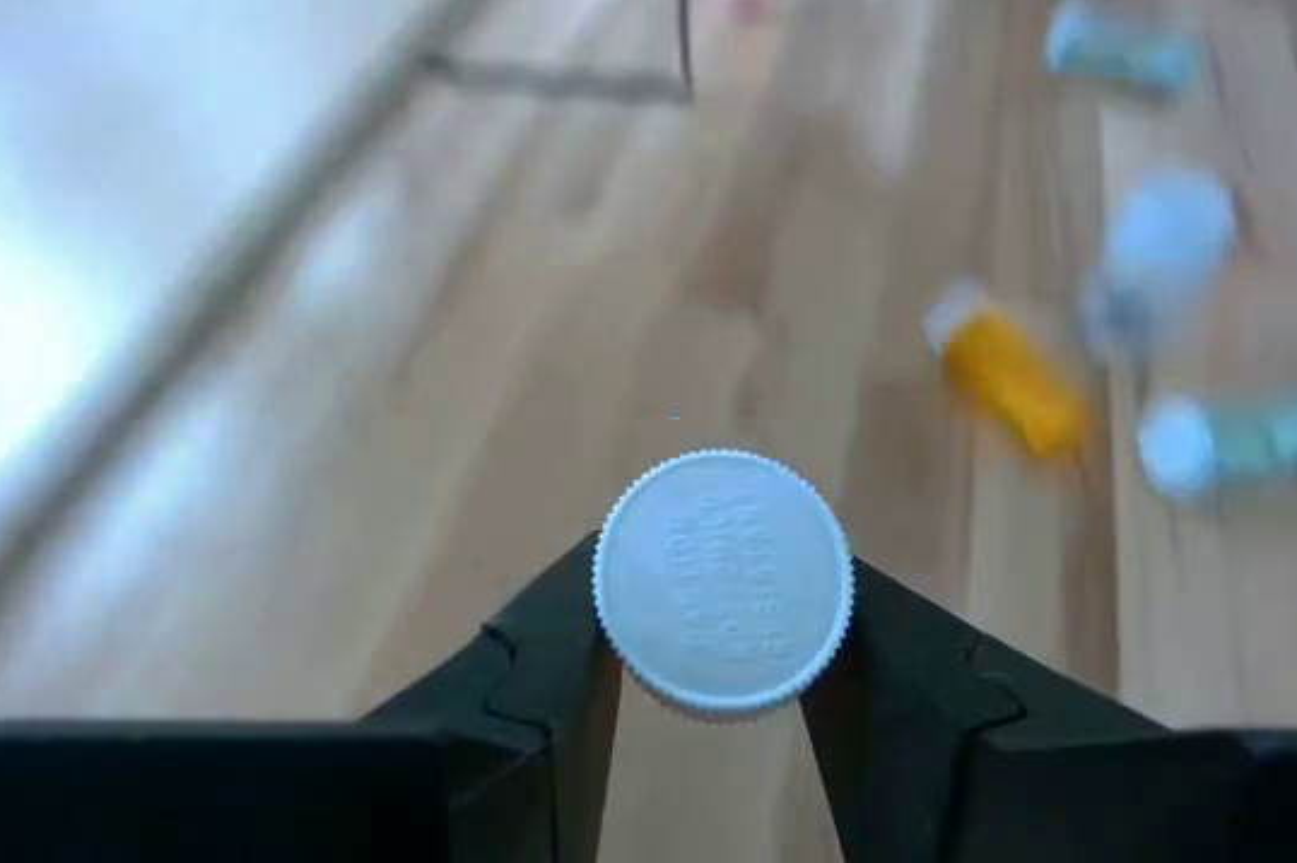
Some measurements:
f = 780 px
**How far does the white cap located at (724, 582) lie from the point of view of this shot in centimetres? Roughly is fine. Format: JSON**
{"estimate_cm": 8}

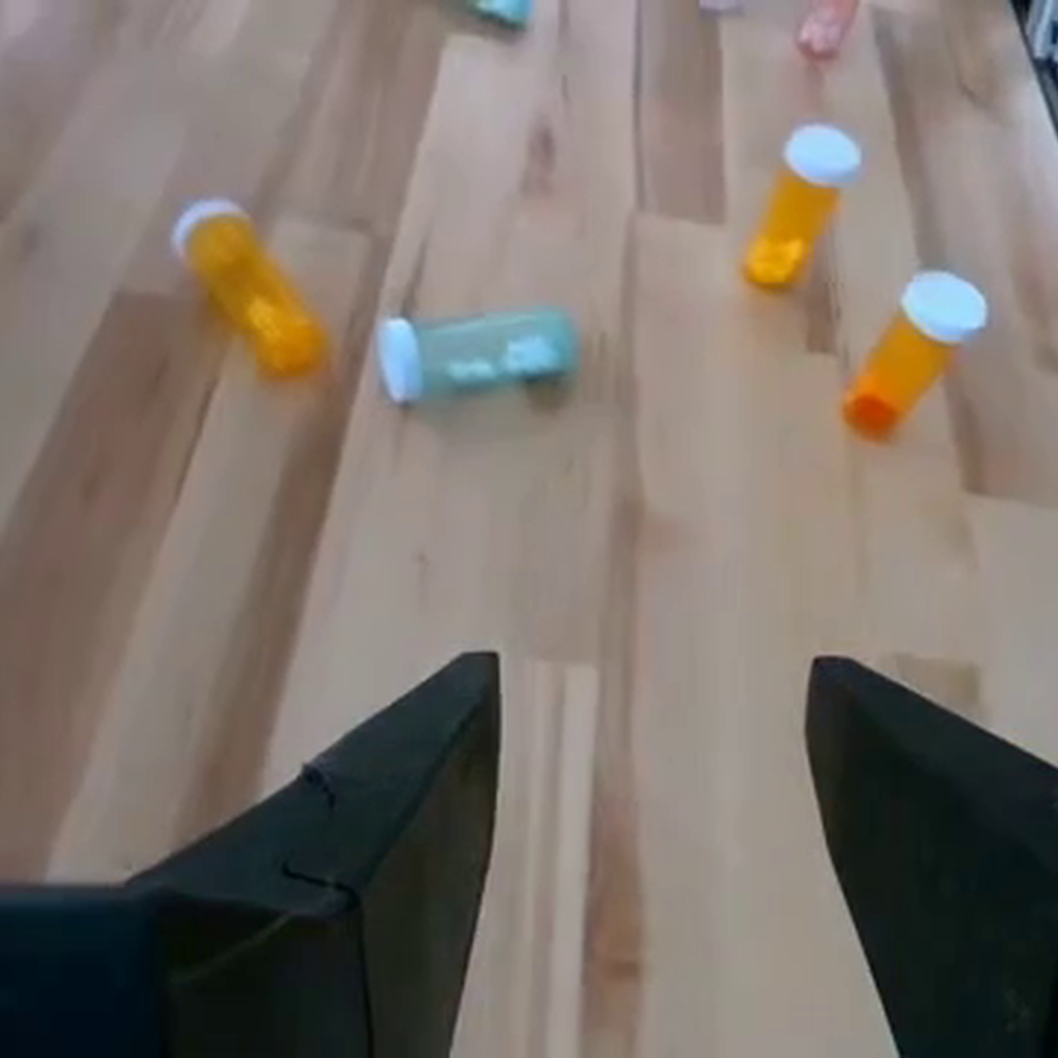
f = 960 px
**How far does the orange bottle located at (251, 286) lie from the point of view of this shot in centimetres? Roughly is fine. Format: JSON**
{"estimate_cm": 32}

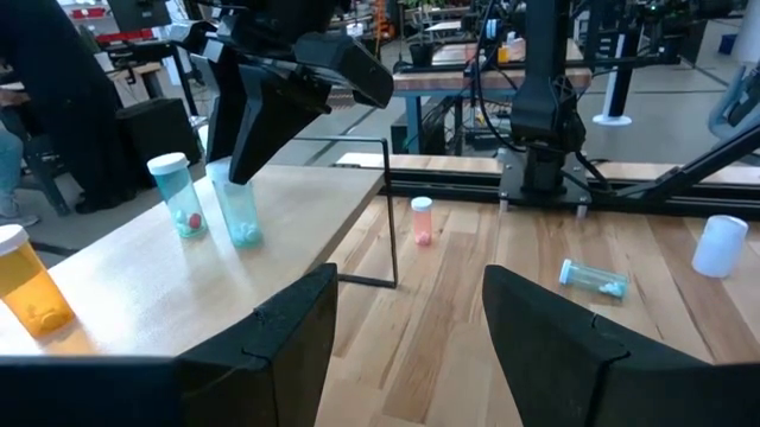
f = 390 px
**How far does the white-capped teal bottle located at (176, 195) lie from the point of view of this shot in centimetres? Roughly is fine. Format: JSON**
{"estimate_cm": 29}

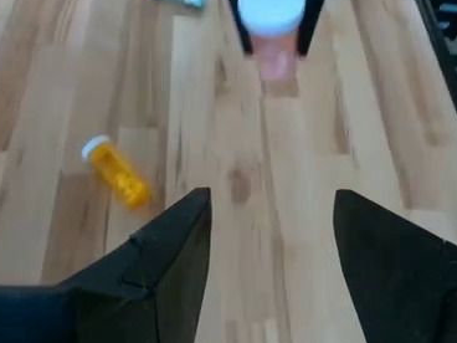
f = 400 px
**How far does the orange bottle located at (118, 172) lie from the point of view of this shot in centimetres? Roughly is fine. Format: JSON**
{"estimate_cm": 33}

